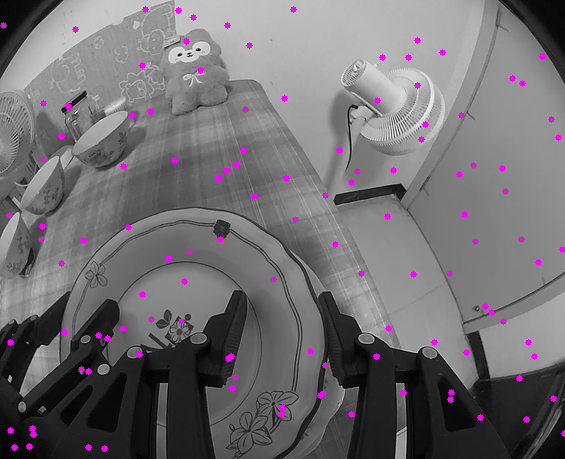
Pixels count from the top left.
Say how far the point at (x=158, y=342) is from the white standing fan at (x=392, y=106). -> ~62.3cm.
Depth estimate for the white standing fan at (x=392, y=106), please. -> ~41.8cm.
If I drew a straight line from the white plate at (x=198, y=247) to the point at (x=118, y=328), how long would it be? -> ~8.8cm.
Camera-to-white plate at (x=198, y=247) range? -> ~13.9cm.
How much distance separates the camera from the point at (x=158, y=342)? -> ~11.2cm.
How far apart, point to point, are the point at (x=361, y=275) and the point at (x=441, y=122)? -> ~48.1cm.
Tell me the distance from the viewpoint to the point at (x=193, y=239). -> ~13.8cm.
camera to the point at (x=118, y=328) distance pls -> ~11.6cm.
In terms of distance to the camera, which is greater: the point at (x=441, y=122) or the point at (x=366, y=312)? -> The point at (x=441, y=122).
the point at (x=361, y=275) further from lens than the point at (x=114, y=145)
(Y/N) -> N.
